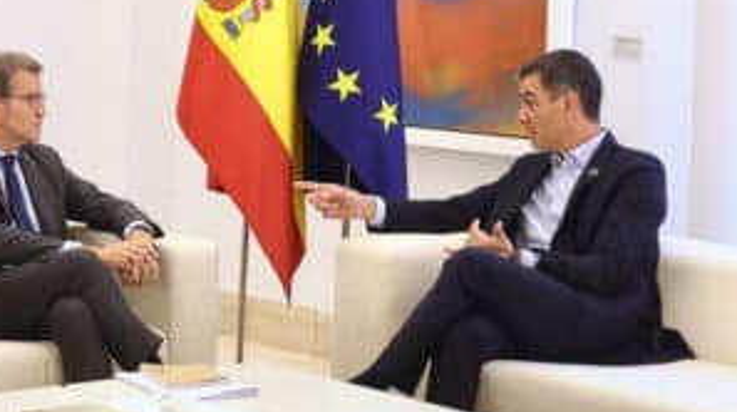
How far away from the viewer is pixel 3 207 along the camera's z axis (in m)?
6.23

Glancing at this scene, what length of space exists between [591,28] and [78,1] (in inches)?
105

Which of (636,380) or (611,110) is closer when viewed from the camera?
(636,380)

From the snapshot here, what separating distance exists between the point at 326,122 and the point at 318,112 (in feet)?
0.14

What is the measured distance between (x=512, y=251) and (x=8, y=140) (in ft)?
5.27

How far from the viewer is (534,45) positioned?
7.51 metres

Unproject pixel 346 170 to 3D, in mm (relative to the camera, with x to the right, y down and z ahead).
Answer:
(-71, -114, 6492)

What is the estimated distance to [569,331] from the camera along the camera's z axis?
5.88 meters

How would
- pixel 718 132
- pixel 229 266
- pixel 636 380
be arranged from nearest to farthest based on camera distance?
pixel 636 380, pixel 718 132, pixel 229 266

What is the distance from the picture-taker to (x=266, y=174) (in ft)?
21.2

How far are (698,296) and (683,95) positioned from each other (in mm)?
1150

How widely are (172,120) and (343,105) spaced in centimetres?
277

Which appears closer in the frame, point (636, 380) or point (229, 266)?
point (636, 380)

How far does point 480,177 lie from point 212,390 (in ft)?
10.8

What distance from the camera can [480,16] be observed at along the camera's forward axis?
7.73 meters

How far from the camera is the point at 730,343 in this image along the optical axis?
6017 mm

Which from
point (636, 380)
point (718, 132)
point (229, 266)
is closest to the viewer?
point (636, 380)

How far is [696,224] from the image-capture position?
709cm

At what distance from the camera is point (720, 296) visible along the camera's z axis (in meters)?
6.04

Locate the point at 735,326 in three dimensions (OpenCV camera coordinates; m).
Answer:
(1.06, 0.35, 6.00)

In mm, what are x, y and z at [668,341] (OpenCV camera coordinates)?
(886, 398, 6104)

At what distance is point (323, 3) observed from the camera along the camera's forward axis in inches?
254
